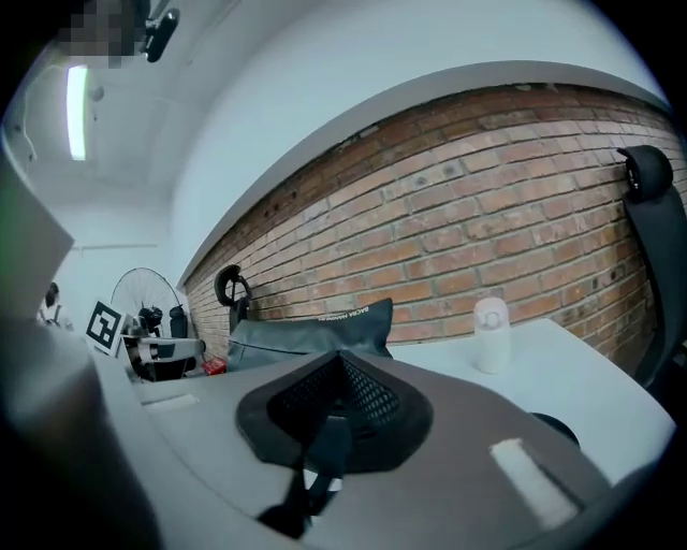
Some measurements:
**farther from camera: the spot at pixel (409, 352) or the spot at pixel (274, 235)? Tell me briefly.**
The spot at pixel (274, 235), I'd say.

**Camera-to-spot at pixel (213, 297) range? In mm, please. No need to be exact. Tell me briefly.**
That's 1138 mm.

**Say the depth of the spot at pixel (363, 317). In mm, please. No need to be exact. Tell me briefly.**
195 mm from the camera.

